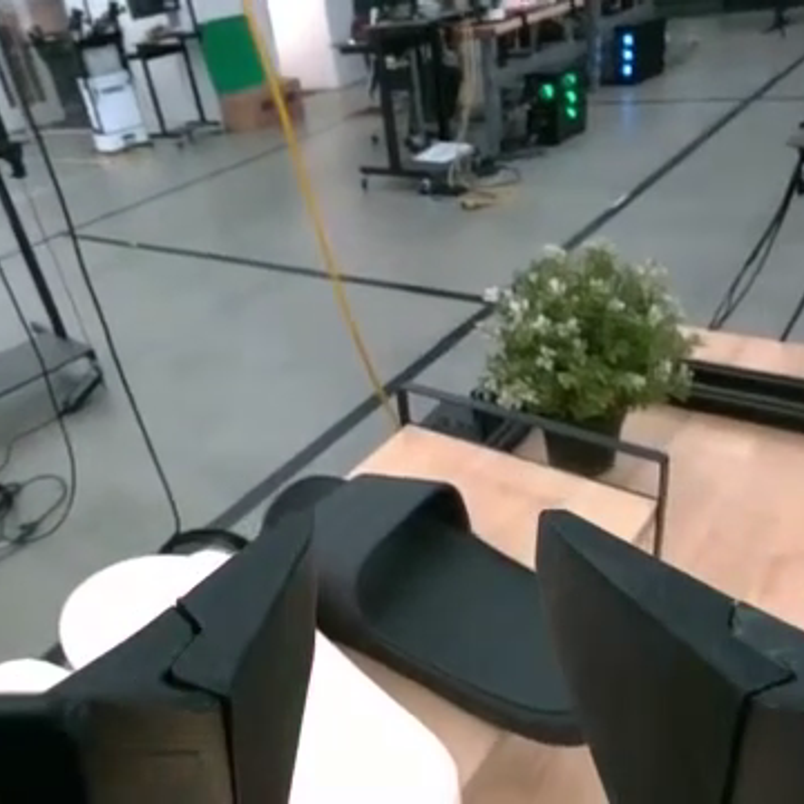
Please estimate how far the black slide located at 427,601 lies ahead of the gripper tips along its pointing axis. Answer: approx. 22.0 cm
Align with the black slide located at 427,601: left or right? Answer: right
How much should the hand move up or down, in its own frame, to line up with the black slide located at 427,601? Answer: down: 16.5 cm
